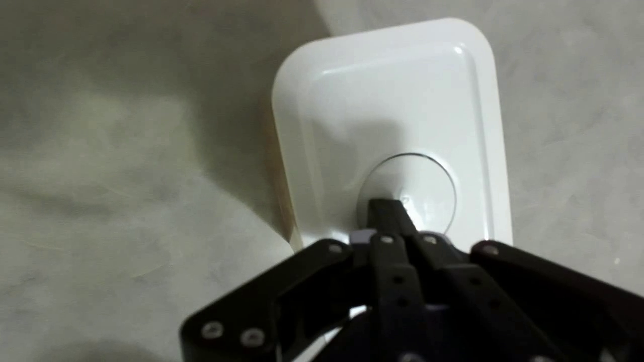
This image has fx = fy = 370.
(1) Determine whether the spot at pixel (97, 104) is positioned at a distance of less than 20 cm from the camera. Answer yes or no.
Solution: No.
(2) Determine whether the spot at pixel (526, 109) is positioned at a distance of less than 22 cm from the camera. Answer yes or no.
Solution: No.
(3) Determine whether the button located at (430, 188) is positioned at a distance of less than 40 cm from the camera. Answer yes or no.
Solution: Yes.
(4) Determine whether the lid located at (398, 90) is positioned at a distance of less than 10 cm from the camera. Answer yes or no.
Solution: No.
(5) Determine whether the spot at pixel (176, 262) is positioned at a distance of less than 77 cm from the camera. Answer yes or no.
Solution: Yes.
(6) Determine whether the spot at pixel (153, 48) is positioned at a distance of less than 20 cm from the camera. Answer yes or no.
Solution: No.
